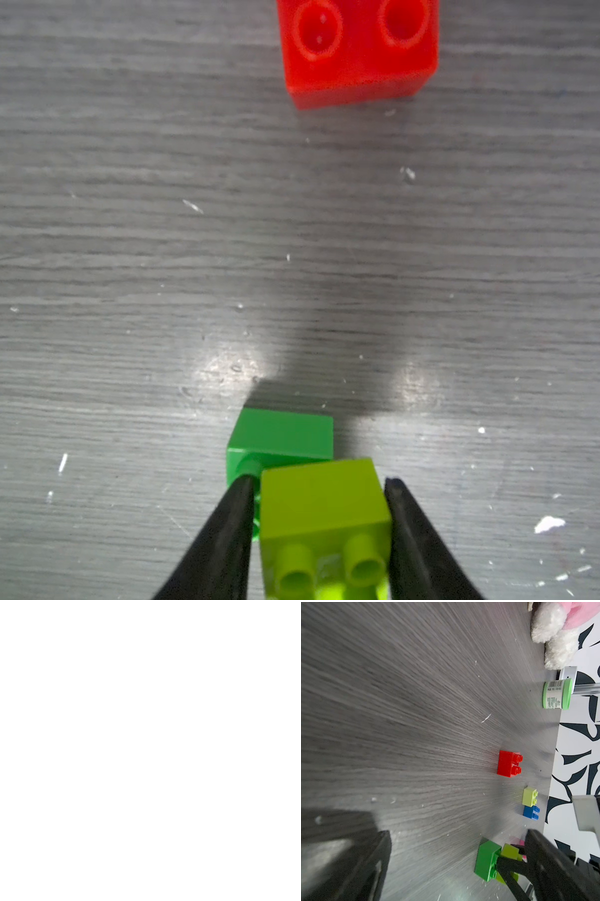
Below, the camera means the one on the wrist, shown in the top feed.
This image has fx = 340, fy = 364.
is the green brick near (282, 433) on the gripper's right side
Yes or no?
no
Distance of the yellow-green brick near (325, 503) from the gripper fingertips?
16 mm
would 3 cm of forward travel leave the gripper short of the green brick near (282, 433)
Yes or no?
no
